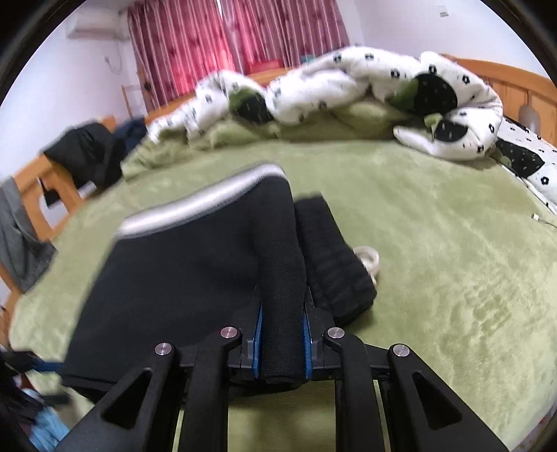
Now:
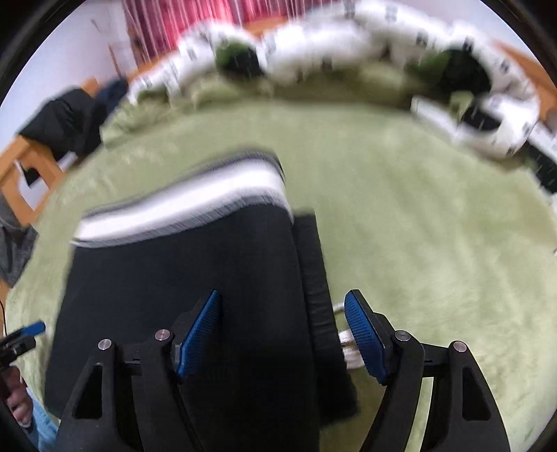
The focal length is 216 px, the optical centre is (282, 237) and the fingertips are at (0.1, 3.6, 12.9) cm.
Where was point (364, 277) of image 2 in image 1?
[366, 241]
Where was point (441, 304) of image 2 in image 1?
[429, 253]
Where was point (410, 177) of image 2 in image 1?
[395, 181]
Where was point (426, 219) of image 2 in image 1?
[409, 205]
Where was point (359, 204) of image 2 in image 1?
[356, 201]
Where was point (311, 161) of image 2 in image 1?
[315, 179]
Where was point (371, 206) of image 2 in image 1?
[365, 201]
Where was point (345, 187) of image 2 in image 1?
[343, 193]
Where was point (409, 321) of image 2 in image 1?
[404, 264]
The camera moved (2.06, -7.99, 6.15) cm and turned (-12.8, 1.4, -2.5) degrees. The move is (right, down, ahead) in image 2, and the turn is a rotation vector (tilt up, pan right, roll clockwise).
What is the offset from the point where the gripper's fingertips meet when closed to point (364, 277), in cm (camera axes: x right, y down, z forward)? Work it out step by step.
Match in image 1: (366, 241)
Lens distortion: small
With the camera's turn undone = (366, 241) rotated by (12.8, -1.4, 2.5) degrees = (362, 196)
Parallax in y = 196 - 277 = -81 px
Pixels from centre = 196 - 237 = -41 px
Depth = (focal length * move down - pixels from centre * move ahead) / parallax = (216 * (-7.99) - (-41) * 6.15) / (-81) = (-1725.84 - (-252.15)) / (-81) = -1473.69 / (-81) = 18.2 cm
Right of the camera ≈ 7.4 cm
Down from the camera ≈ 3.6 cm
Offset = (right, down, depth) - fingertips = (7.4, 3.6, 18.2) - (0.1, 3.6, 12.9) = (7.3, 0.0, 5.3) cm
Between the fingers? no
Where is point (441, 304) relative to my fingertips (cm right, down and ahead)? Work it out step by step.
Match in image 1: (429, 253)
Lens distortion: too large to triangulate
Estimated depth ≈ 14.6 cm
Right of the camera ≈ 14.1 cm
Down from the camera ≈ 5.9 cm
Offset = (right, down, depth) - fingertips = (14.1, 5.9, 14.6) - (0.1, 3.6, 12.9) = (14.0, 2.3, 1.7) cm
Between the fingers? no
